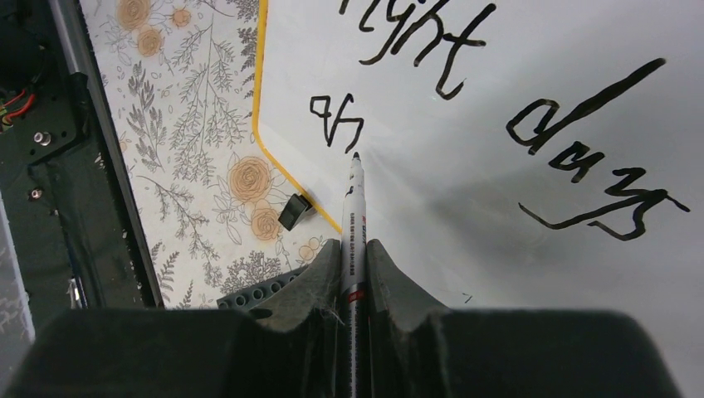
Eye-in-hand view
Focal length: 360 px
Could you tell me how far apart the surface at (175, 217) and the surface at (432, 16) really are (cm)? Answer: About 27.7 cm apart.
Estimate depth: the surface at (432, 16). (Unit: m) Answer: 0.129 m or so.
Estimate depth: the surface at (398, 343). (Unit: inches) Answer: It's roughly 1.8 in from the lens.
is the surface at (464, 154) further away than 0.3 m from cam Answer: No
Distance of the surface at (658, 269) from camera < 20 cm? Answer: Yes
